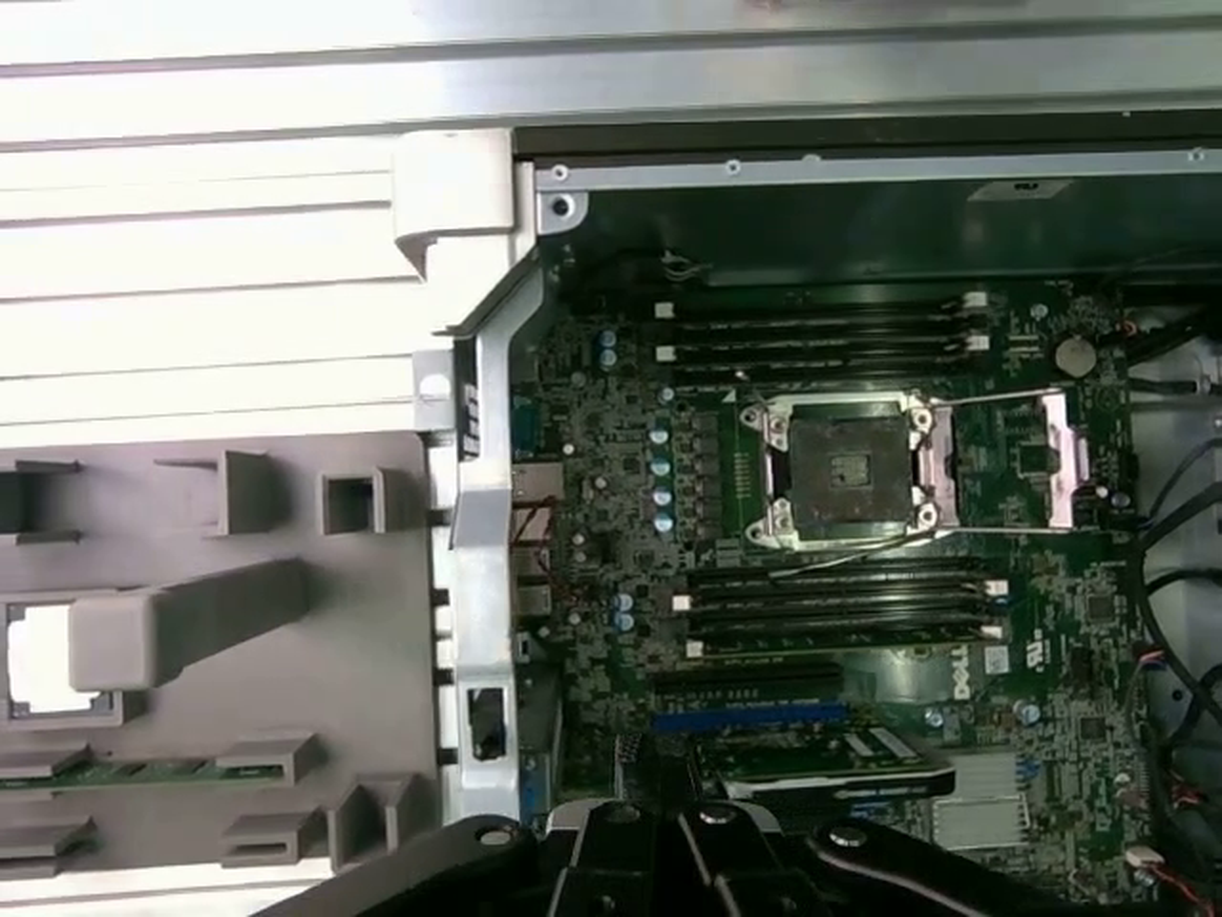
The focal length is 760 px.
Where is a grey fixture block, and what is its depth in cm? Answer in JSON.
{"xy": [134, 640], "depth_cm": 23.2}
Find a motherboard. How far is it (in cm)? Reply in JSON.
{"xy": [825, 520], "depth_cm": 36.2}
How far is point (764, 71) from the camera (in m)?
0.387
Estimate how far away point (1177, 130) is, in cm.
21.9
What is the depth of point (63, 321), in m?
0.379
